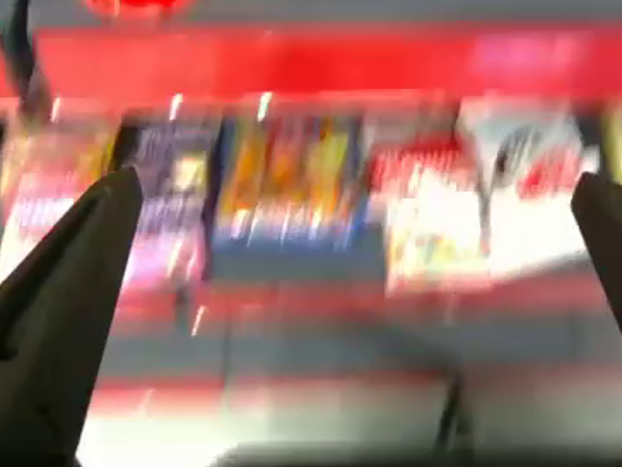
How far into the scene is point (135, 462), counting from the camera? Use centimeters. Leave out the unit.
94.9
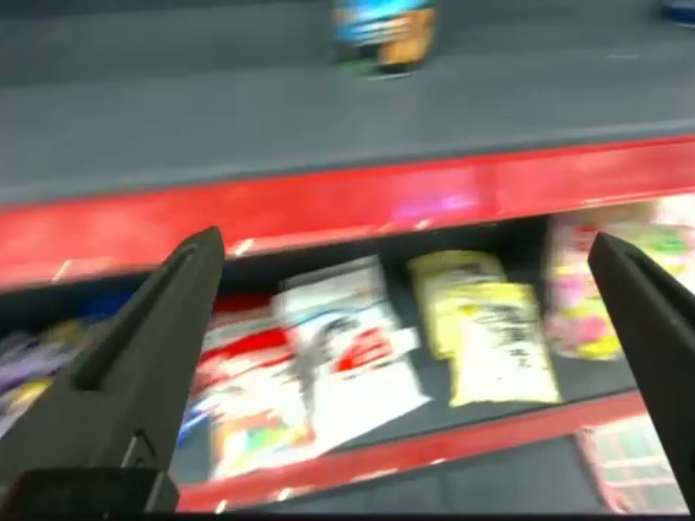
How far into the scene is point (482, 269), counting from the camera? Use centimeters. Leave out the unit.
73.5
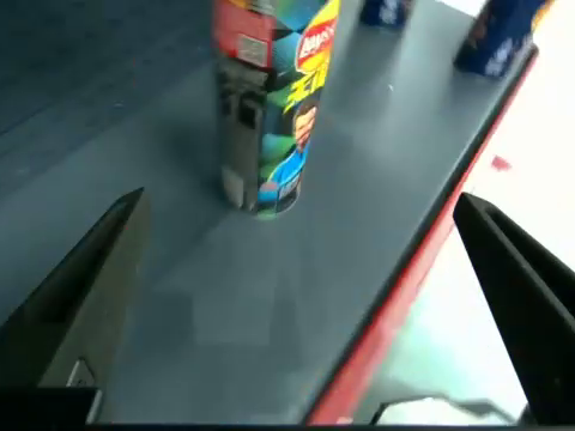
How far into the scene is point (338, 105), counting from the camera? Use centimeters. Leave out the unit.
42.0
